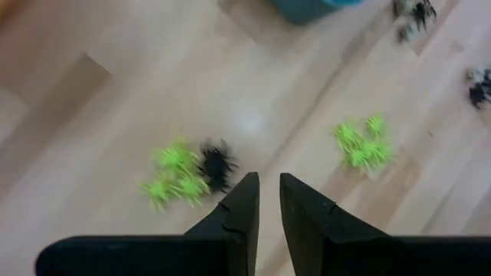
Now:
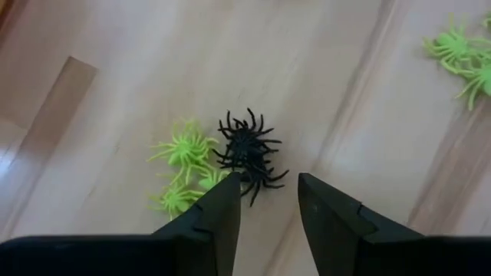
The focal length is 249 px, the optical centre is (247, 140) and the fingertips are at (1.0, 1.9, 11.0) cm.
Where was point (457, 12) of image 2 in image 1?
[353, 113]
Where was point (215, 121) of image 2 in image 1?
[198, 142]
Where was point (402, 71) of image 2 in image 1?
[317, 139]
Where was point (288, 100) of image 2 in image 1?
[249, 140]
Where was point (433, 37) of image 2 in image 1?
[339, 123]
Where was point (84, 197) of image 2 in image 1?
[83, 176]
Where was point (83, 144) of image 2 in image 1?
[87, 133]
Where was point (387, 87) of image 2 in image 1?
[307, 147]
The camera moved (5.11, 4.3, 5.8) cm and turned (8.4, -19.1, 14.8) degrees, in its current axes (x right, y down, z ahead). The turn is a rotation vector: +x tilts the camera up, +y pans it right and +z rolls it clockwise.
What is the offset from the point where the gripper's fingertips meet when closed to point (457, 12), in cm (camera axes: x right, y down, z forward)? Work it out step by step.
Match in image 1: (353, 113)
Lens distortion: small
With the camera's turn undone = (353, 113) rotated by (-8.4, 19.1, -14.8) degrees = (460, 104)
Shift in y = 104 - 12 = 92 px
Pixels from centre = 104 - 140 = -36 px
Depth = (focal length × move down - pixels from centre × move ahead) / shift = (249 × 4.3 - (-36) × 5.8) / 92 = (1070.7 - (-208.8)) / 92 = 1279.5 / 92 = 13.9 cm
Right of the camera = (x - centre x) × depth / focal length = (457 - 247) × 13.9 / 249 = 11.7 cm
Down from the camera = (y - centre y) × depth / focal length = (12 - 140) × 13.9 / 249 = -7.1 cm
Offset = (right, down, depth) - fingertips = (11.7, -7.1, 13.9) - (1.0, 1.9, 11.0) = (10.7, -9.0, 2.9) cm
Between the fingers? no
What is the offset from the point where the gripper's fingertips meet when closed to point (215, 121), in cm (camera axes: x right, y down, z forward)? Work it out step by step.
Match in image 1: (198, 142)
Lens distortion: small
With the camera's turn undone = (198, 142) rotated by (-8.4, 19.1, -14.8) degrees = (288, 180)
Shift in x = 288 - 215 = 73 px
Pixels from centre = 288 - 247 = 41 px
Depth = (focal length × move right - pixels from centre × move ahead) / shift = (249 × 5.11 - 41 × 5.8) / 73 = (1272.39 - 237.8) / 73 = 1034.59 / 73 = 14.2 cm
Right of the camera = (x - centre x) × depth / focal length = (215 - 247) × 14.2 / 249 = -1.8 cm
Down from the camera = (y - centre y) × depth / focal length = (121 - 140) × 14.2 / 249 = -1.1 cm
Offset = (right, down, depth) - fingertips = (-1.8, -1.1, 14.2) - (1.0, 1.9, 11.0) = (-2.8, -3.0, 3.2) cm
Between the fingers? no
